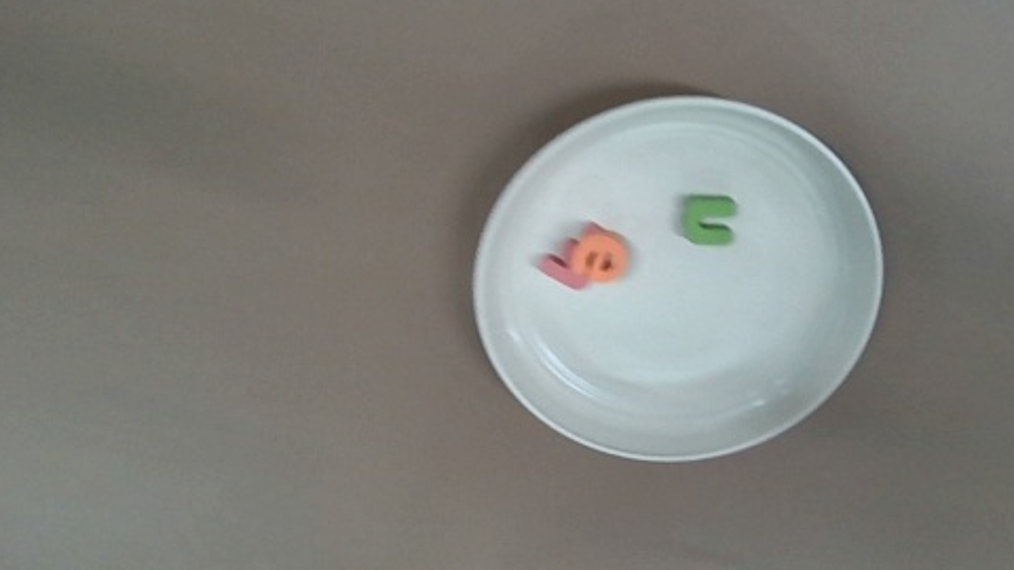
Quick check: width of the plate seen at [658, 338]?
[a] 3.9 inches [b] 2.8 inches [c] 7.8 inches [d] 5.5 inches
[c] 7.8 inches
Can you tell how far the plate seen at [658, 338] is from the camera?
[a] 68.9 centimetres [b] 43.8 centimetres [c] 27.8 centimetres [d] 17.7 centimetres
[b] 43.8 centimetres
